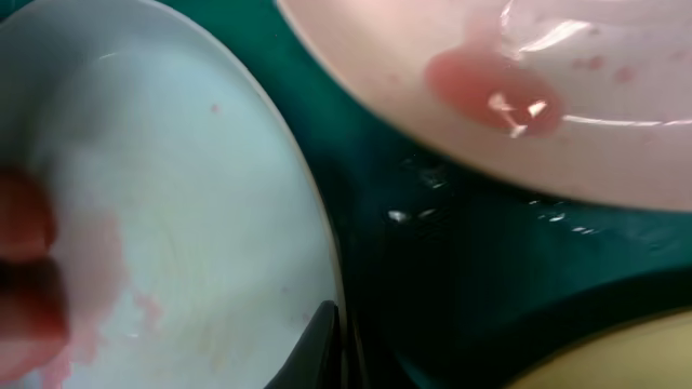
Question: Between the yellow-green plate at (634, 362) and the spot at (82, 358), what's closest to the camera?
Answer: the yellow-green plate at (634, 362)

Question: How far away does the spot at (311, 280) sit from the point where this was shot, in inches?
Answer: approximately 4.2 inches

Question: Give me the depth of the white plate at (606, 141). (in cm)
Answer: approximately 8.2 centimetres

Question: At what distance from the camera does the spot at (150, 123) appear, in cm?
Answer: approximately 12.4 centimetres

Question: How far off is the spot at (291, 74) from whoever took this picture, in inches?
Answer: approximately 4.2 inches

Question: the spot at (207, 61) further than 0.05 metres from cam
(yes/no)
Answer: yes

